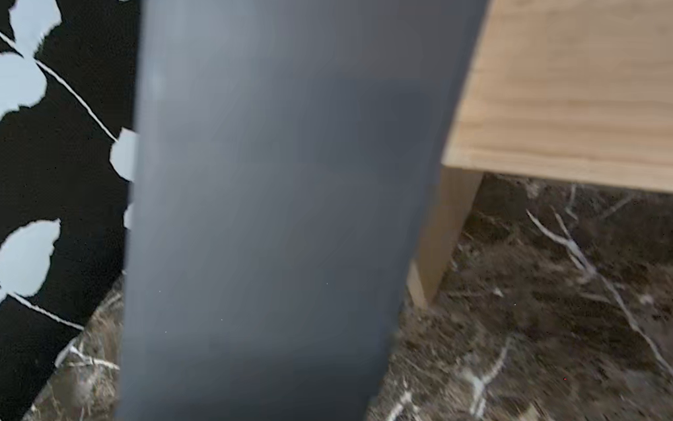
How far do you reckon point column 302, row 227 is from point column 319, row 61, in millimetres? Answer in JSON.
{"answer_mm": 34}

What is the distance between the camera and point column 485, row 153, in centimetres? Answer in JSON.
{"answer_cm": 25.8}

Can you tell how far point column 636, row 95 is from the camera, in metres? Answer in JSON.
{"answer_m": 0.250}

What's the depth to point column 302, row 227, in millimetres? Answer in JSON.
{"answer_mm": 106}

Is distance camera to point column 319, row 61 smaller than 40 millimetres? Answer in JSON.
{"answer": false}

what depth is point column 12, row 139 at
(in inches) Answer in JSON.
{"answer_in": 18.8}

